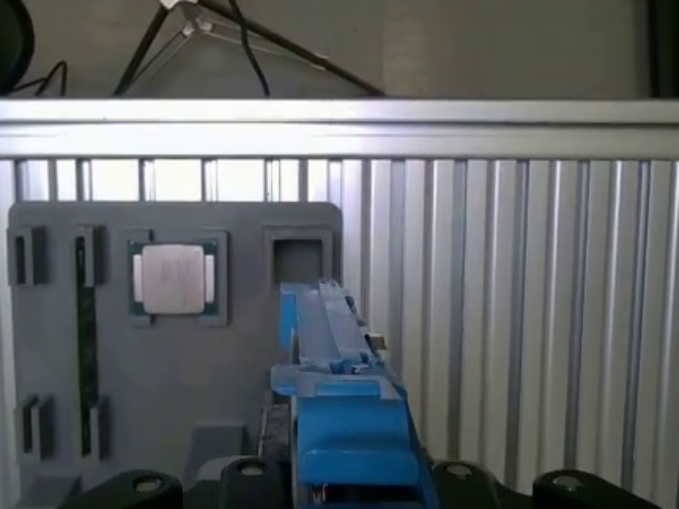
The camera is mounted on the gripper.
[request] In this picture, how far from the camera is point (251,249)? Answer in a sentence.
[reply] Relative to the camera, point (251,249) sits at a depth of 386 mm.
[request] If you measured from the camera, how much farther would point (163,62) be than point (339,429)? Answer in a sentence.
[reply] Point (163,62) is farther from the camera than point (339,429) by 1015 mm.
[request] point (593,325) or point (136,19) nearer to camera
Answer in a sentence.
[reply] In this photo, of point (593,325) and point (136,19), the one closer to the camera is point (593,325).
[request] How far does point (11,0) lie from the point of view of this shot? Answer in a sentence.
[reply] From the lens, point (11,0) is about 1111 mm away.
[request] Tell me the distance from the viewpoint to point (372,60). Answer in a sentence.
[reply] Point (372,60) has a depth from the camera of 1213 mm.
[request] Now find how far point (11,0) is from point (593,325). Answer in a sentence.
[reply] The segment joining point (593,325) and point (11,0) has a length of 1167 mm.
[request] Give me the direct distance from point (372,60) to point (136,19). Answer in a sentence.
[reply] A straight line from point (372,60) to point (136,19) would be 463 mm long.
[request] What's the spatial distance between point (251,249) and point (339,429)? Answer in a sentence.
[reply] A string stretched from point (251,249) to point (339,429) would measure 280 mm.
